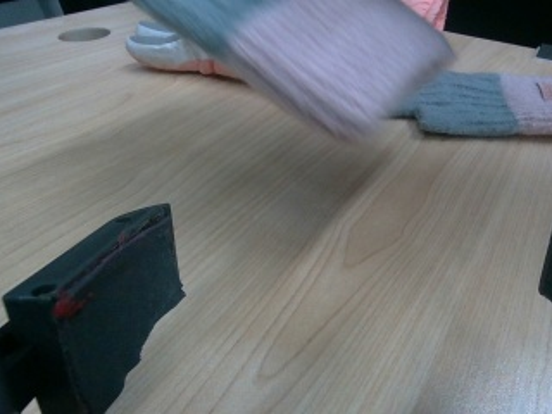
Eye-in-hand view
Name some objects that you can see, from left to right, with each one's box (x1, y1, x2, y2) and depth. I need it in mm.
- white and pink shoe: [126, 21, 238, 79], 300 mm
- pink and gray knit glove: [133, 0, 454, 140], 144 mm

